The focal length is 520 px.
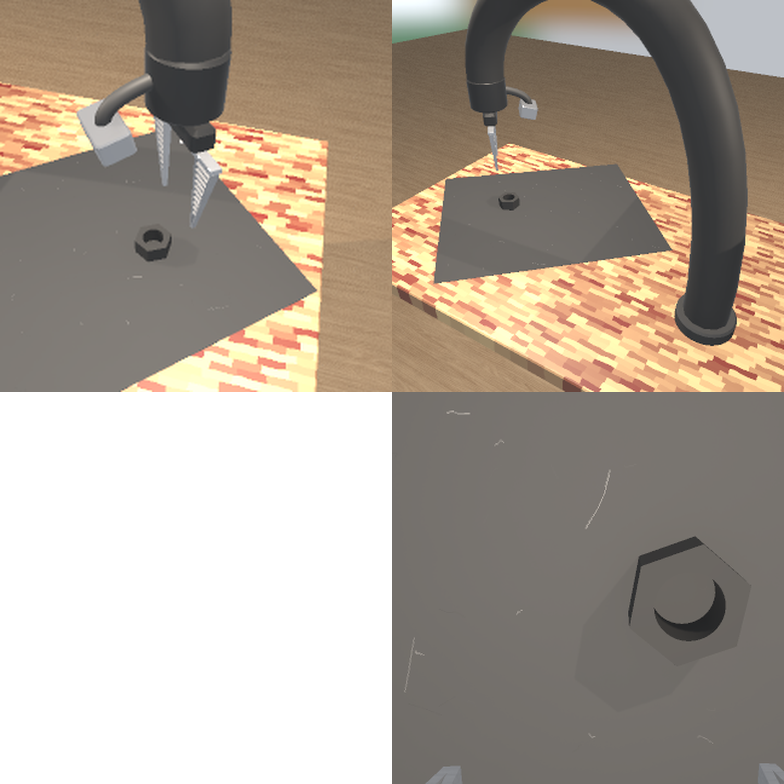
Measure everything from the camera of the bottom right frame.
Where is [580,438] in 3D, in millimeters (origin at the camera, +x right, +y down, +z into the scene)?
(-2, -53, 185)

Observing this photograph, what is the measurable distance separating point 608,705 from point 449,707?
6.4cm

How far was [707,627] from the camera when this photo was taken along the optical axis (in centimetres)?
18.5

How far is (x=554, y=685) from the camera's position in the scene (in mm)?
208

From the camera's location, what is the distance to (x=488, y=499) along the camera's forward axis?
0.192 m

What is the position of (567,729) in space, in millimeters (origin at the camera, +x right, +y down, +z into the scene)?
(-8, 57, 212)

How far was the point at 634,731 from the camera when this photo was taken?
0.211 metres

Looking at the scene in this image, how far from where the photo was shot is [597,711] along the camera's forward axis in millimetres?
210

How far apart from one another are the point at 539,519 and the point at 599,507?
0.074 ft

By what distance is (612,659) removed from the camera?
204mm

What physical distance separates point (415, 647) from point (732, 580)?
12.4cm

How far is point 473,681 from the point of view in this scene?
0.210 m

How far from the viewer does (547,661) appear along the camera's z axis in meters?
0.206

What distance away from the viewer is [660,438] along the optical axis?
7.23 inches

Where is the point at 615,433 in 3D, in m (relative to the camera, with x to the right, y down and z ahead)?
(0.010, -0.055, 0.184)
